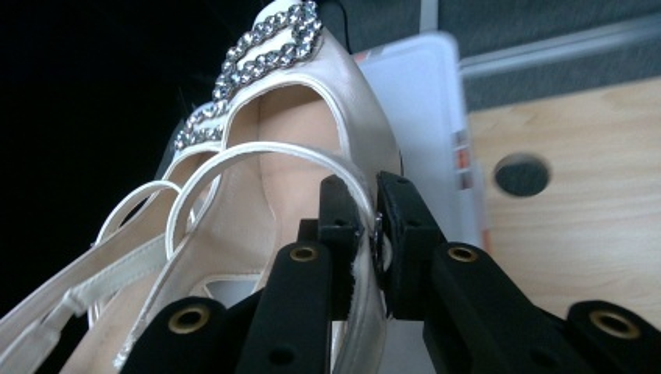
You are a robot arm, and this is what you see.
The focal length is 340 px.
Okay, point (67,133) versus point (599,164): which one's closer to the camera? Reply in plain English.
Between point (67,133) and point (599,164), the lens is nearest to point (599,164).
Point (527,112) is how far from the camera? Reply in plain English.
Relative to the camera, point (527,112) sits at a depth of 34.9 cm.
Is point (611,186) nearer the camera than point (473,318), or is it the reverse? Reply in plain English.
When point (611,186) and point (473,318) are compared by distance to the camera, the closer is point (473,318).
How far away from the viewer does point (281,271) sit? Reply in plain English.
The range from the camera to point (281,271) is 6.9 cm.
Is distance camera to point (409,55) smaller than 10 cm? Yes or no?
No
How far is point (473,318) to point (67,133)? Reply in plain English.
Point (473,318) and point (67,133) are 71.1 cm apart.
